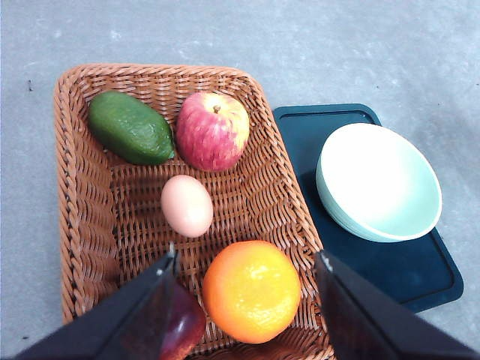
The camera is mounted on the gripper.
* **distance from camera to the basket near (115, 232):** 31 cm
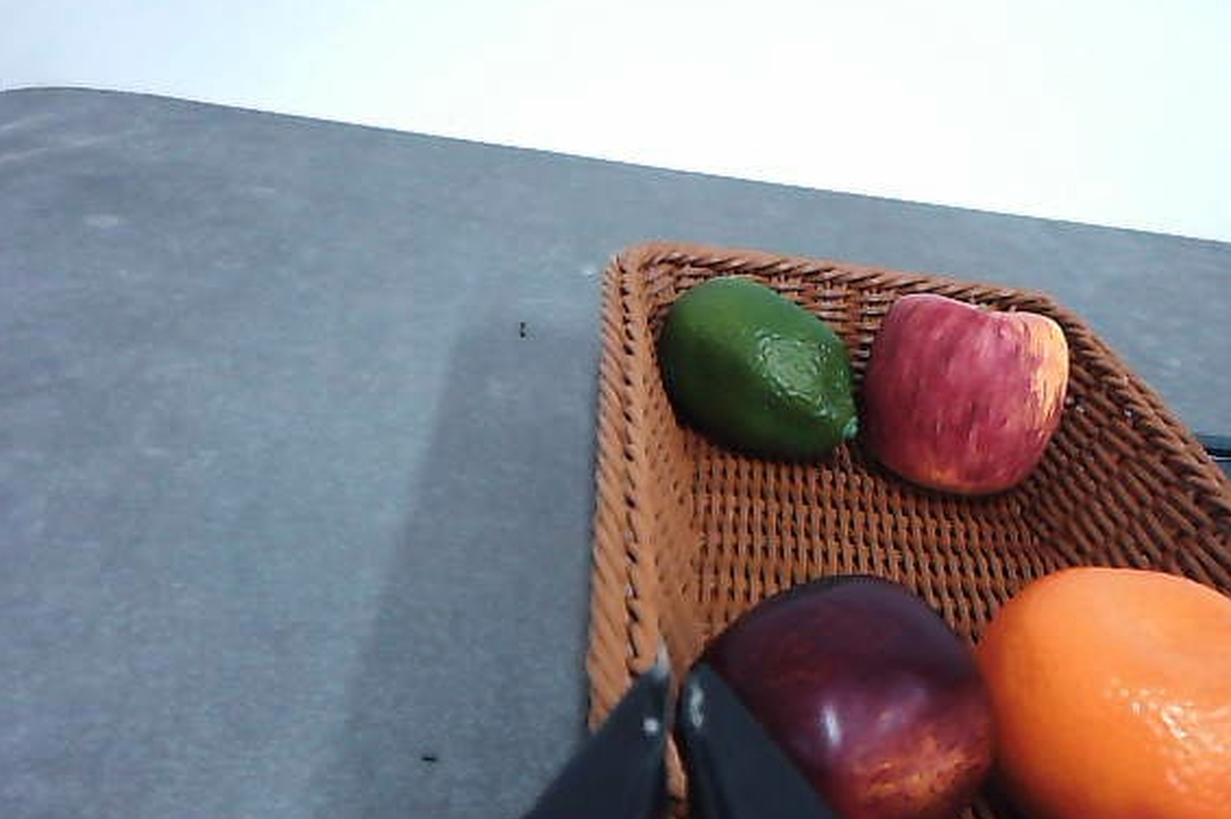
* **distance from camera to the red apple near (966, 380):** 33 cm
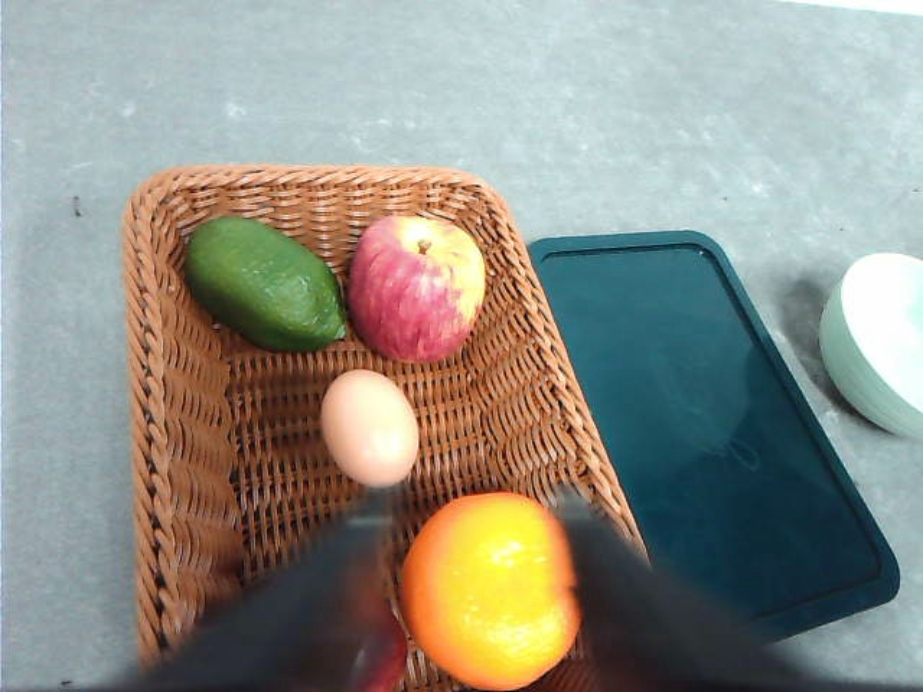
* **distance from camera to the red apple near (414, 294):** 31 cm
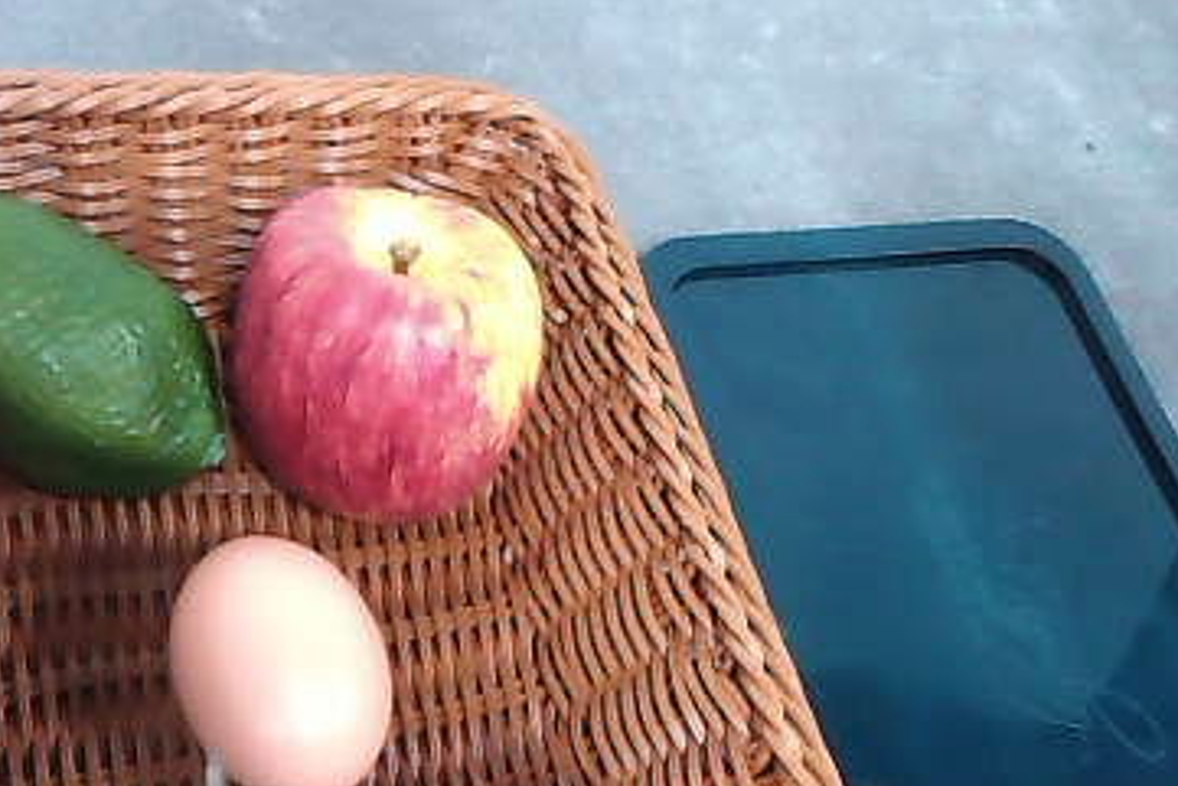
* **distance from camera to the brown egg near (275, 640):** 30 cm
